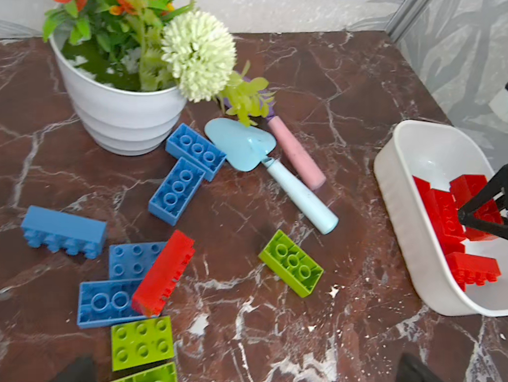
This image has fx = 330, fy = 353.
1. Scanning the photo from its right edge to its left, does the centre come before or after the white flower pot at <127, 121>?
before
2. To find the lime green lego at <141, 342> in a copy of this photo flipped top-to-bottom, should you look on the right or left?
left
